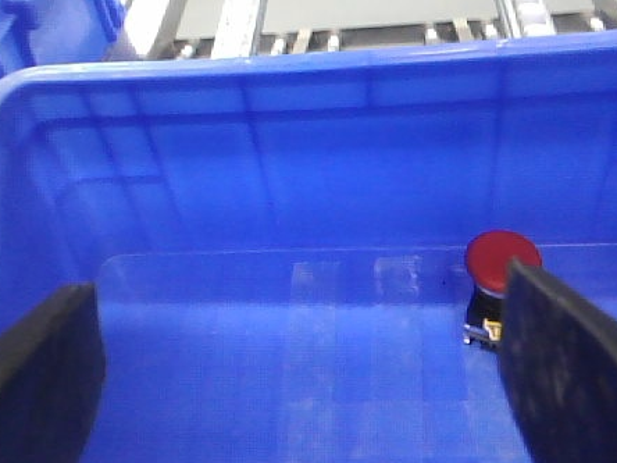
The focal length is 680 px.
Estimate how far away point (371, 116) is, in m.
0.386
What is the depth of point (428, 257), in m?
0.459
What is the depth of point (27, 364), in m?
0.088
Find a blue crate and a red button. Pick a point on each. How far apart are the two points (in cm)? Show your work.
Blue crate: pixel (4, 2), depth: about 49.2 cm
Red button: pixel (492, 250), depth: about 36.8 cm
Offset across the image: about 34.9 cm
Depth offset = 49.2 - 36.8 = 12.4 cm
Distance = sqrt(offset across the image^2 + depth offset^2) = sqrt(34.9^2 + 12.4^2) = 37.0 cm
